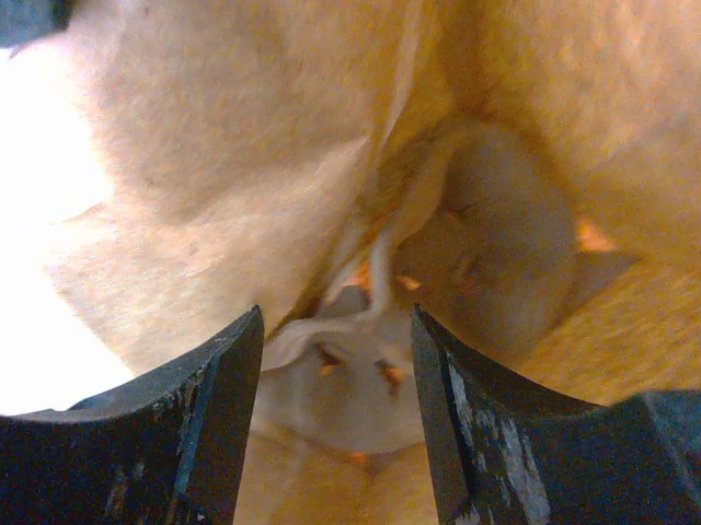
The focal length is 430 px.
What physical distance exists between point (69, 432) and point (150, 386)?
40mm

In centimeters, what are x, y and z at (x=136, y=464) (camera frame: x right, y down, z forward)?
(-3.1, 2.8, 6.0)

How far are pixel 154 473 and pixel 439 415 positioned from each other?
0.058 metres

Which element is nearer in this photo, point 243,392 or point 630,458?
point 630,458

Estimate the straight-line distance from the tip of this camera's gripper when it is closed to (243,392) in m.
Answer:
0.043

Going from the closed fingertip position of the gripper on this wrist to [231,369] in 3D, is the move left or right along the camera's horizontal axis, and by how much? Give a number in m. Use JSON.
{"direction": "left", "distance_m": 0.024}

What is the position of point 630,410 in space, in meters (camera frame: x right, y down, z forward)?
(0.023, 0.012, 0.035)

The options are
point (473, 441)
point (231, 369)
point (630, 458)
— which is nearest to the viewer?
point (630, 458)

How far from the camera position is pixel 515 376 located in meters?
0.088

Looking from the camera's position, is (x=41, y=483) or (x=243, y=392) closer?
(x=41, y=483)

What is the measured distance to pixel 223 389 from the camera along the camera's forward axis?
100mm

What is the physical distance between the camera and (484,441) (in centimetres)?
6.3

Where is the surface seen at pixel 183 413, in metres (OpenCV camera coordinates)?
(-0.031, 0.027, 0.077)

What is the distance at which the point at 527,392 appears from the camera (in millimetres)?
78

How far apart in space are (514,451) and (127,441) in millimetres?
51

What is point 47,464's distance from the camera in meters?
0.048

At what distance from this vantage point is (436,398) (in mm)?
97

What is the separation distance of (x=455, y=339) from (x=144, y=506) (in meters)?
0.079

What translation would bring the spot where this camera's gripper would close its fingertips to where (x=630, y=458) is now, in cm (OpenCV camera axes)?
(2.9, -0.3, -11.4)

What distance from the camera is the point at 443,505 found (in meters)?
0.094

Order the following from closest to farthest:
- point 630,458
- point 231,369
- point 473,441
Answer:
1. point 630,458
2. point 473,441
3. point 231,369

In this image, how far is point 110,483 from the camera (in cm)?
5.7

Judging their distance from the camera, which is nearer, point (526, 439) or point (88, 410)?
point (526, 439)

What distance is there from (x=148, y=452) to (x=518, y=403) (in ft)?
0.193

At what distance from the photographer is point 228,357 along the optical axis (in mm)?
105
